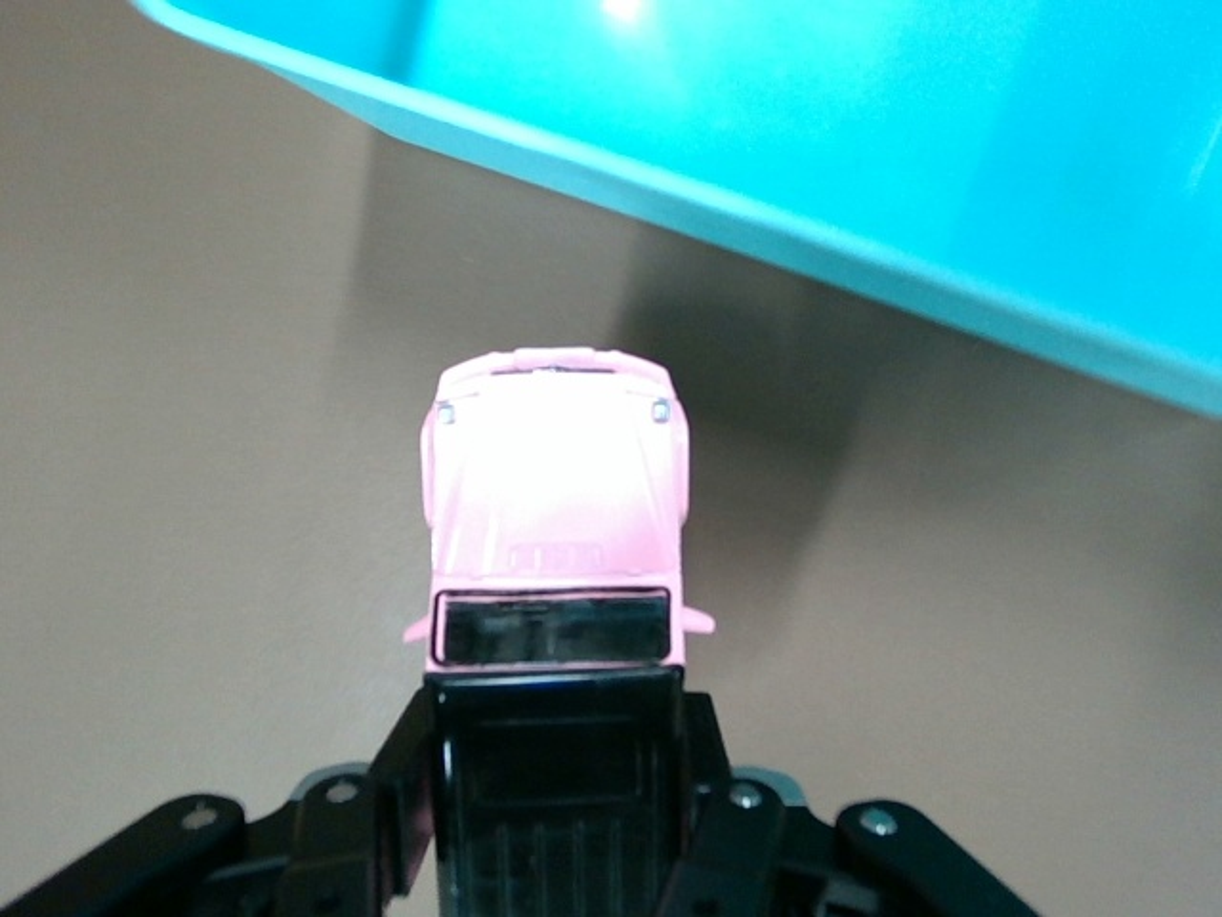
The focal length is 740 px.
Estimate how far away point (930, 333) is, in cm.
24.7
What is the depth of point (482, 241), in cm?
25.2
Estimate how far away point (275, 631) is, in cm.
28.0
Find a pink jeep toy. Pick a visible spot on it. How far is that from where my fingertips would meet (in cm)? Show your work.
Where the fingertips would meet: pixel (567, 730), depth ≈ 16.4 cm
Pink jeep toy: pixel (554, 449), depth ≈ 15.6 cm
Forward = object depth - fingertip depth = 15.6 - 16.4 = -0.8 cm
Right of the fingertips ≈ -0.2 cm
Down from the fingertips ≈ -6.2 cm
Straight-line distance = √(forward² + right² + down²) = √((-0.8)² + (-0.2)² + (-6.2)²) = 6.3 cm
